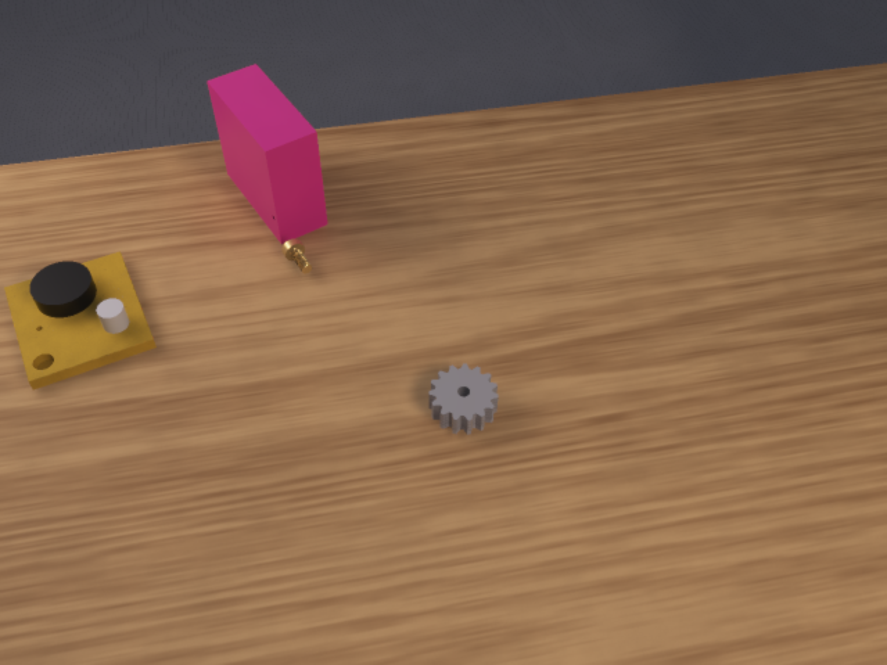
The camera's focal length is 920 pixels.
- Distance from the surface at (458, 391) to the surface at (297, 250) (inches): 8
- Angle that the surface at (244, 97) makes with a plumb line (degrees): 90
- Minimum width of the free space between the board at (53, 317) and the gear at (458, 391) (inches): 9
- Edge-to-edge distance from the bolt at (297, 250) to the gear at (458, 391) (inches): 6
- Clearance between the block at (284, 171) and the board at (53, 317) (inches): 5
